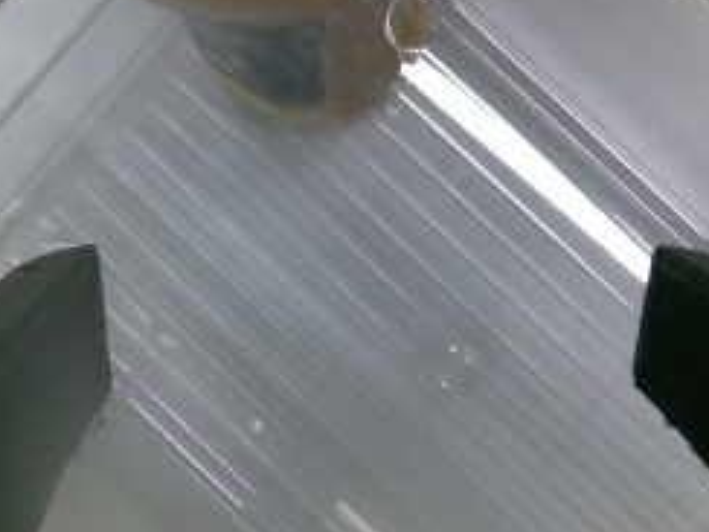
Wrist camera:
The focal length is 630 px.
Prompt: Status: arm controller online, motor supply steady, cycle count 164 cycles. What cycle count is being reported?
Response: The reported cycle count is 164 cycles.

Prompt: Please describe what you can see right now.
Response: I'm looking down at a shiny, ridged surface, with a bright streak of reflected light at the upper right. Part of a brown and dark grey object shows at the top edge. My two dark gripper fingers are at the left and right sides.

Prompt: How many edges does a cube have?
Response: Twelve edges.

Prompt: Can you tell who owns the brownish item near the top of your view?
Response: No, I can't tell who owns it from a photo.

Prompt: How far is the spot at pixel x=184, y=149 from me, looking through this camera in cm? Return JSON.
Response: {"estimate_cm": 17.9}

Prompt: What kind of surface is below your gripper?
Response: It's a clear or greyish, shiny surface with parallel ridges running diagonally across it.

